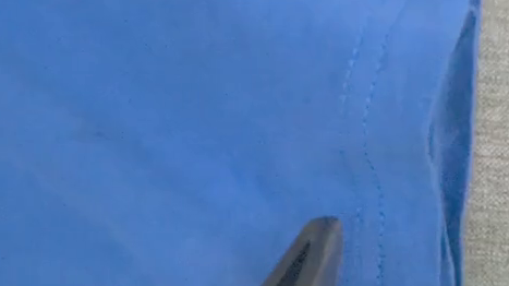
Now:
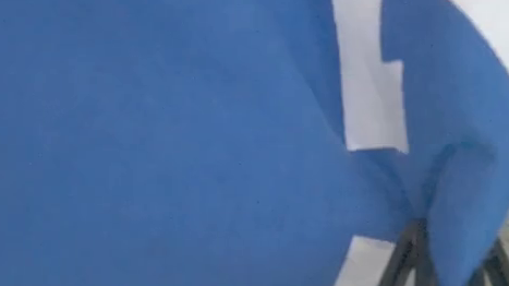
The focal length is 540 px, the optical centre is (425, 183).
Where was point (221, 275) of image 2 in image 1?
[35, 278]
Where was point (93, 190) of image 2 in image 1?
out of view
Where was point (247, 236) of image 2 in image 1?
[43, 230]
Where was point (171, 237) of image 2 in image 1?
out of view
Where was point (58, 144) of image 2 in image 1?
out of view
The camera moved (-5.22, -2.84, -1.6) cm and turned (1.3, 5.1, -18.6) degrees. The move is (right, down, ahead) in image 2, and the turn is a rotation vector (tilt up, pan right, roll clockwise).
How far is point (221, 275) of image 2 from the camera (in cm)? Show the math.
In image 1: (35, 278)
Lens distortion: too large to triangulate
Estimated depth ≈ 12.6 cm
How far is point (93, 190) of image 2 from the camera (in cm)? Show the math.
In image 1: out of view, so can't triangulate
Estimated depth ≈ 12.5 cm
